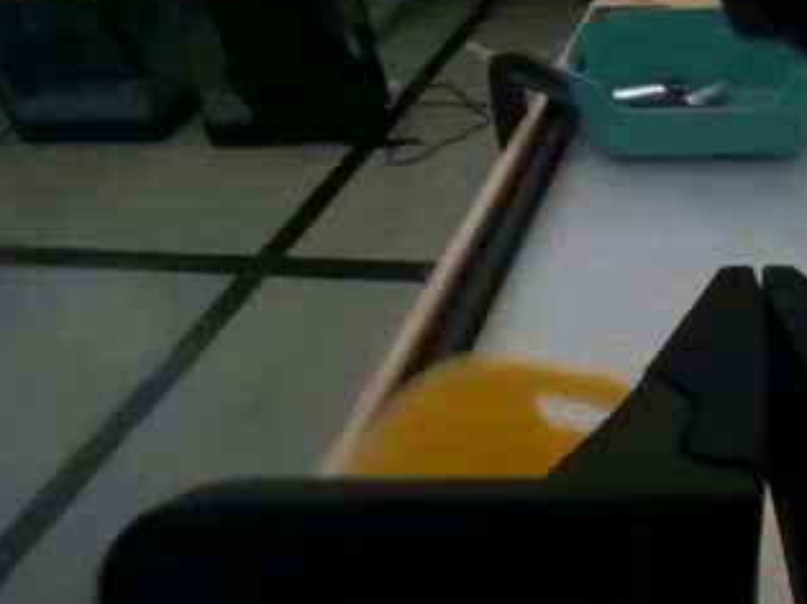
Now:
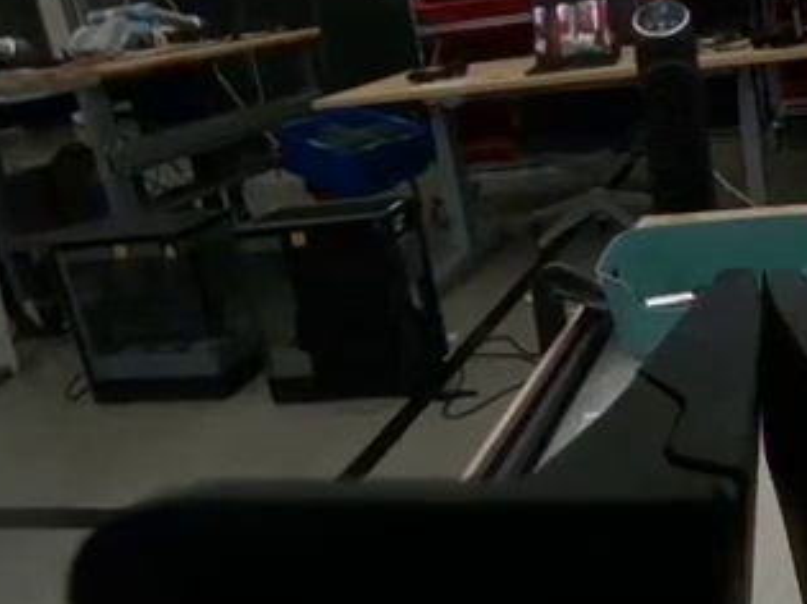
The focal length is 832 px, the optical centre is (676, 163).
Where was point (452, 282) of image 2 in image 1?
[389, 26]
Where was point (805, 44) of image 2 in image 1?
out of view
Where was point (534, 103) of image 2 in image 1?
out of view
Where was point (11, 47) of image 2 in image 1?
out of view
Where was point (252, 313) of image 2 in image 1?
[178, 55]
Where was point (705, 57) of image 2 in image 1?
out of view
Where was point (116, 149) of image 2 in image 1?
out of view
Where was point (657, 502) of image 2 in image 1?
on the gripper
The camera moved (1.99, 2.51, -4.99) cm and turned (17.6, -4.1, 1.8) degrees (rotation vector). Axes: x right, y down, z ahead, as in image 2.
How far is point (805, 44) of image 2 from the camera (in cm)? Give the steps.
In image 1: out of view, so can't triangulate
Estimated depth: about 267.1 cm
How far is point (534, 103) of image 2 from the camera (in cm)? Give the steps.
In image 1: out of view, so can't triangulate
Estimated depth: about 335.0 cm
